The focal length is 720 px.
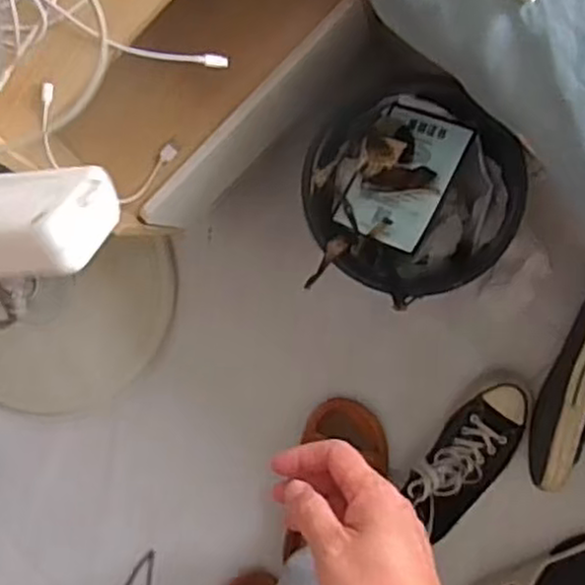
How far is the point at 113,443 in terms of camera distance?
1.106 metres

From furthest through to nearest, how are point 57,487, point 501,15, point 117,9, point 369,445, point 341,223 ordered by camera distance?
point 57,487 → point 369,445 → point 341,223 → point 117,9 → point 501,15

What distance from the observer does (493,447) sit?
955 millimetres

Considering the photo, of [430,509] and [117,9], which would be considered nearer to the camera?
[117,9]

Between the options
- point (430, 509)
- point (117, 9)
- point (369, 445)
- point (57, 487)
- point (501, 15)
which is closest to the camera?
point (501, 15)

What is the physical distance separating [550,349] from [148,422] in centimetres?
58.9

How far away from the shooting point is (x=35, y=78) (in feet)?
2.067

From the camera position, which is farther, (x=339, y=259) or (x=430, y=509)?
(x=430, y=509)

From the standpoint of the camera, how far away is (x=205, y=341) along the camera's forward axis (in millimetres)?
1081

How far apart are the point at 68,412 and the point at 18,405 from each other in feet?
0.239

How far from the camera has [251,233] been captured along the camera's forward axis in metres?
1.028

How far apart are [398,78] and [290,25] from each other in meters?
0.135

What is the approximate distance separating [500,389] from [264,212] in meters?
0.396

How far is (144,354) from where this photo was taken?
3.569 ft

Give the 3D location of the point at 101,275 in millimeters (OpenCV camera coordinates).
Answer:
(-277, -26, 1054)

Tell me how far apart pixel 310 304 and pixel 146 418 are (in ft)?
0.997

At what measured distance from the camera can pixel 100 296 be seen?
106.3 centimetres

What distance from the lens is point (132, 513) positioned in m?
1.108

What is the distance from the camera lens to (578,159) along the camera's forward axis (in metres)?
0.561

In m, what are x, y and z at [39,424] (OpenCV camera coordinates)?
(-0.374, 0.194, 1.099)

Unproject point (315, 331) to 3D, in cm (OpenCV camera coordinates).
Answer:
(3.3, 5.5, 104.3)

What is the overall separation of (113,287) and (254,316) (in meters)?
0.209

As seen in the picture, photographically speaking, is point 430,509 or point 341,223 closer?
point 341,223
